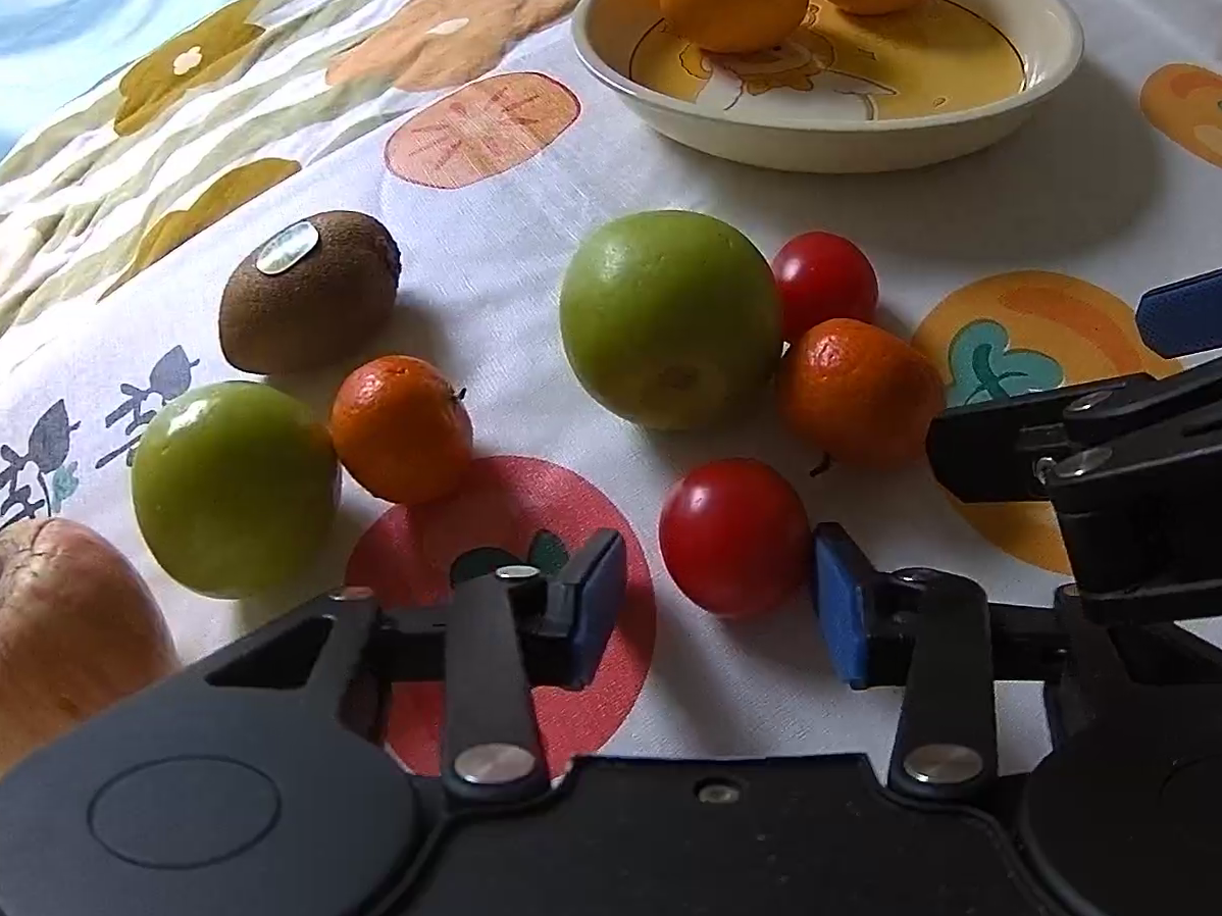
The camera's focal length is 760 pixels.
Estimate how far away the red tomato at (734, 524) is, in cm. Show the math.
True size ~ 3.2 cm
Edge pixels: (734, 458), (734, 620)
Apparent size = 620 - 458 = 162 px
Depth = focal length * true size / apparent size = 760 * 3.2 / 162 = 15.0 cm
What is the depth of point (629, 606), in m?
0.16
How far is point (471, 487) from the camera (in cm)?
18.5
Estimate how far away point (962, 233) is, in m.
0.23
